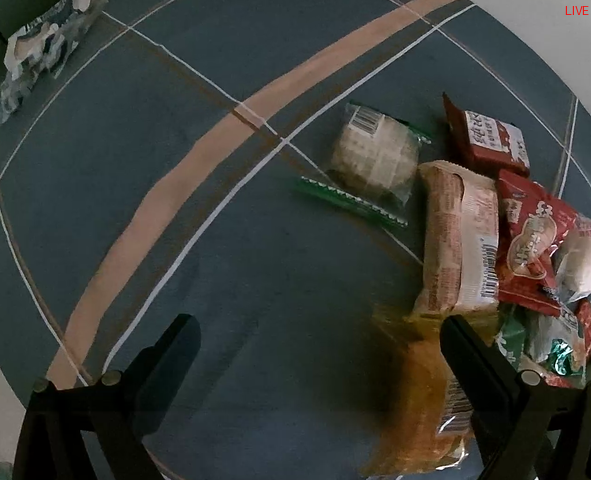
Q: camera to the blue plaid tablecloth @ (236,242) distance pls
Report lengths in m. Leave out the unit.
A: 0.164
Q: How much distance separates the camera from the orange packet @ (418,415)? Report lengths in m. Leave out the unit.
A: 0.112
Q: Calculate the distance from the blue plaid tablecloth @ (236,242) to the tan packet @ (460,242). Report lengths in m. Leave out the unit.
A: 0.127
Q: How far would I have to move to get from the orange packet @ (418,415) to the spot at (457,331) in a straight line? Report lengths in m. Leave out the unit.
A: 0.059
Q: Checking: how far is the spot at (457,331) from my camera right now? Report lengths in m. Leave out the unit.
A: 0.088
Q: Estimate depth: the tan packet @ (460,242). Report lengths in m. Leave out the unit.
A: 0.138
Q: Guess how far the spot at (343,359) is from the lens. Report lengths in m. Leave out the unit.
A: 0.153
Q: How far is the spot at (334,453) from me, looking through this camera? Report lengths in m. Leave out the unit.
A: 0.141
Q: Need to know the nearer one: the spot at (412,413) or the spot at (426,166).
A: spot at (412,413)
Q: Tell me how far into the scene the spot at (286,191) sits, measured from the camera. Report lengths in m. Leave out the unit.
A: 0.171
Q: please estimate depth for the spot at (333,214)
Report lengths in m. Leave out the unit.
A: 0.169
